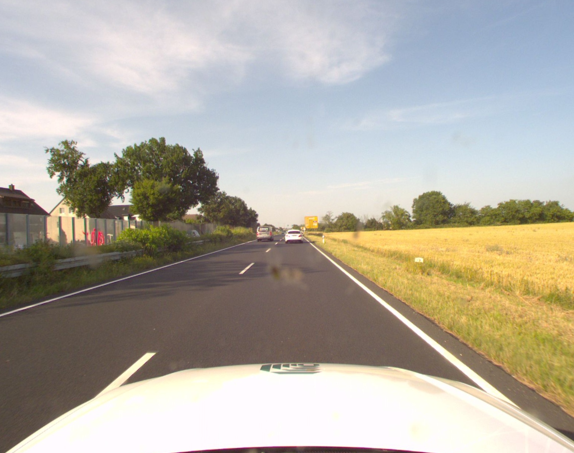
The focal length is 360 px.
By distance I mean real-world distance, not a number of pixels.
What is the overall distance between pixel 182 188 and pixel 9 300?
68624mm

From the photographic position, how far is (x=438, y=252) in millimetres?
22841

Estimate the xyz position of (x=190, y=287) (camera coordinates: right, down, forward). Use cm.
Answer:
(-261, 161, 969)

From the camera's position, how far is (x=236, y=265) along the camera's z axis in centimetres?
1525

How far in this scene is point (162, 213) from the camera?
2499 inches

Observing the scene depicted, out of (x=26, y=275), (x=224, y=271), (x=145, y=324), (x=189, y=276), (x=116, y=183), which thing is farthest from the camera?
(x=116, y=183)

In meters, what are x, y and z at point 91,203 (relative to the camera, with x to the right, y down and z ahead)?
(-24.21, -2.81, 44.25)

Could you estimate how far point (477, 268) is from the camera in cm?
1471

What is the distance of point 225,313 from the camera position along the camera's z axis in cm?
665

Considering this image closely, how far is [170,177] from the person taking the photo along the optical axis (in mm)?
69931

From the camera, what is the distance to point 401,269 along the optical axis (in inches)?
524

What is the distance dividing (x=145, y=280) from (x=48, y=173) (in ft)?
138

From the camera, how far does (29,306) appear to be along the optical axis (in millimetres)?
7408

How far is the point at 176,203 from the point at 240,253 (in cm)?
4714

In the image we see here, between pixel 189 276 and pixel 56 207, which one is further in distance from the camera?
pixel 56 207

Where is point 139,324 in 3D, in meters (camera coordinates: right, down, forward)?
(-2.41, 1.57, 5.84)

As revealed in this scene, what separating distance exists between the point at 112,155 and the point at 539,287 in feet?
238

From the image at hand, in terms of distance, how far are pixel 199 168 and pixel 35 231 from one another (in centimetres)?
3138

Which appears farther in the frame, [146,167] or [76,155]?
[146,167]

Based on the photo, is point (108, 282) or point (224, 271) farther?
point (224, 271)

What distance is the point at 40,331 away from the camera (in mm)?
5562

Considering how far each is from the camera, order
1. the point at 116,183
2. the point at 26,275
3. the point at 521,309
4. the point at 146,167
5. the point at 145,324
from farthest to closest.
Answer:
the point at 146,167
the point at 116,183
the point at 26,275
the point at 521,309
the point at 145,324

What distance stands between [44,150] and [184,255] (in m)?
37.3
